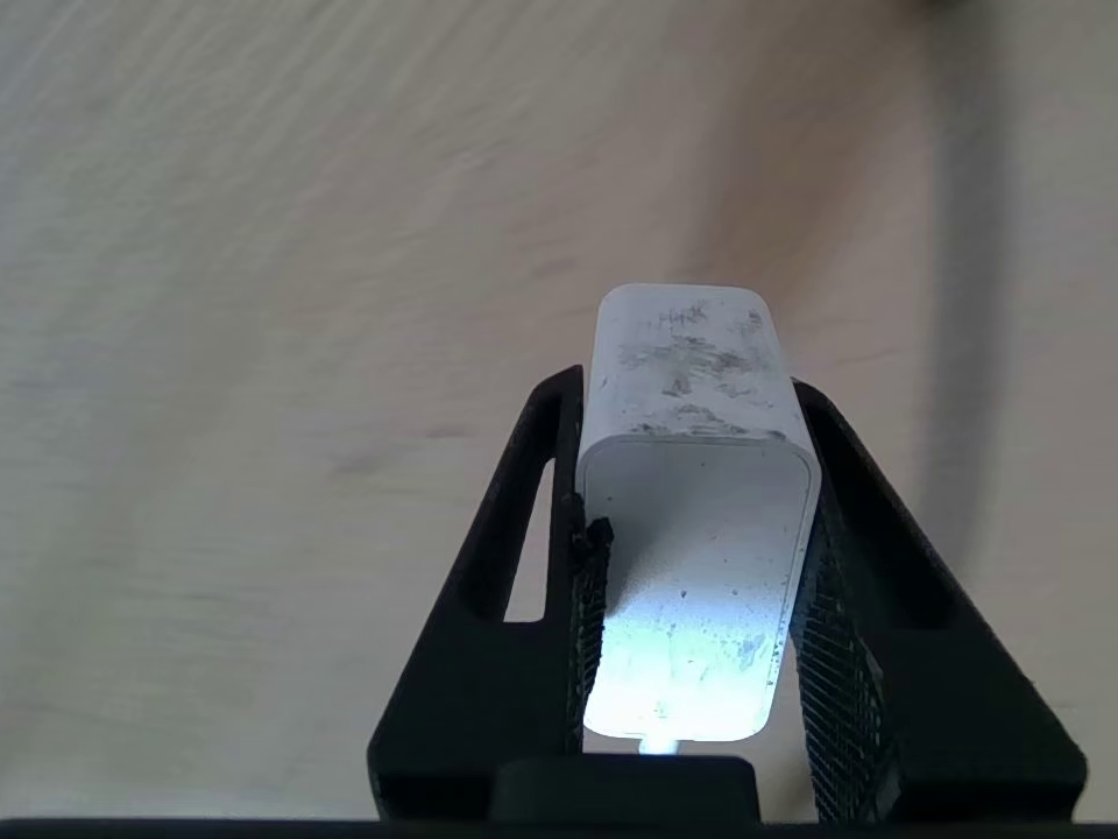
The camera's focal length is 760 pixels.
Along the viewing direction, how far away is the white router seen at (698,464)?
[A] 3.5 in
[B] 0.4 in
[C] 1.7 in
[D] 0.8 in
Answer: [A] 3.5 in
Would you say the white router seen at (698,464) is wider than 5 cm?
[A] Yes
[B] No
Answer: [B] No
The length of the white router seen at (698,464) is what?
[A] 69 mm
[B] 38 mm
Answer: [A] 69 mm
